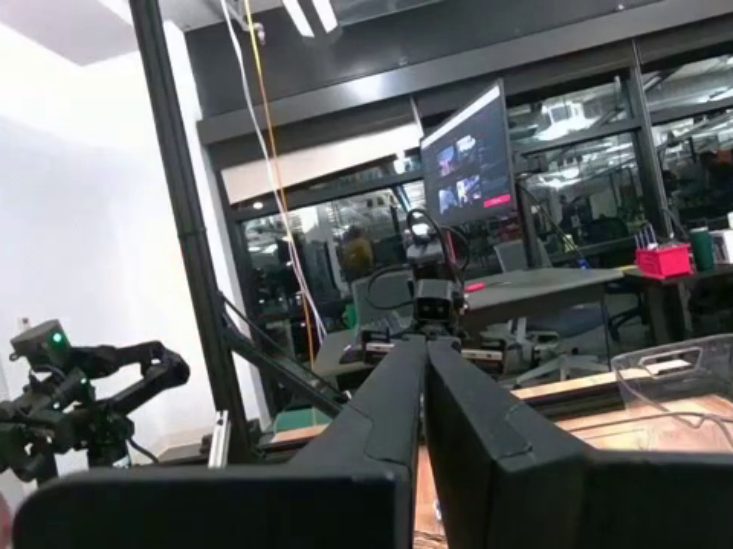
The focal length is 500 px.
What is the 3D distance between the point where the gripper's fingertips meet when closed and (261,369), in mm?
727

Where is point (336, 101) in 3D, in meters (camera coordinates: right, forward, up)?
(-0.213, 3.583, 1.254)

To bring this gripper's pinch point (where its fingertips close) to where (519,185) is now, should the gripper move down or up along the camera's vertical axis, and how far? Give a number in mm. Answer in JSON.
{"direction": "up", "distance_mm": 243}

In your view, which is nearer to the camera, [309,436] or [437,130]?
[309,436]

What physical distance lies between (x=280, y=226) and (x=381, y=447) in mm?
3890

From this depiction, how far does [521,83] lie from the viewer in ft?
11.191

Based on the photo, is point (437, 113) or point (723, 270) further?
point (437, 113)

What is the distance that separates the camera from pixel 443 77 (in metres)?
3.437

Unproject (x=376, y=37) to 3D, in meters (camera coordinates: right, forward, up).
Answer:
(0.073, 3.532, 1.699)

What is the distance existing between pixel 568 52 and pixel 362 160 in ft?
5.181

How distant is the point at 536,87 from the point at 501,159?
2.561 meters

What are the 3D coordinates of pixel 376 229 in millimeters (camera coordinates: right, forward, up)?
(78, 3754, 341)

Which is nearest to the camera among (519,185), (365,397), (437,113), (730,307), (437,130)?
(365,397)

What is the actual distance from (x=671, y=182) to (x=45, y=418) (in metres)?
3.802

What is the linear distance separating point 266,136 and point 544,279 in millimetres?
2913

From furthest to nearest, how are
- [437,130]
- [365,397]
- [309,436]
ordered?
[437,130]
[309,436]
[365,397]

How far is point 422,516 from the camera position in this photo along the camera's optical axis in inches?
21.49

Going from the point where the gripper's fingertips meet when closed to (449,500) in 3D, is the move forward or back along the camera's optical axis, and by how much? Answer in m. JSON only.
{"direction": "back", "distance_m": 0.028}

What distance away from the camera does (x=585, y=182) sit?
3.541 meters

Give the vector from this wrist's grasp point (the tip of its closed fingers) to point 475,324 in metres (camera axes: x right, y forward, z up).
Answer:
(0.249, 1.071, -0.100)

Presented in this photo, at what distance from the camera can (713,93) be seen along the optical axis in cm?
332.0

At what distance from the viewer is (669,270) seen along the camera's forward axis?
2192mm

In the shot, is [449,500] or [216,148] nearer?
[449,500]

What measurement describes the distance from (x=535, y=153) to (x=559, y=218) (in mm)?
510

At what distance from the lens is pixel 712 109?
10.879ft

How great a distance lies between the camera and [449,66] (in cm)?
342.7

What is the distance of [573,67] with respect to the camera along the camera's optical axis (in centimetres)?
334.7
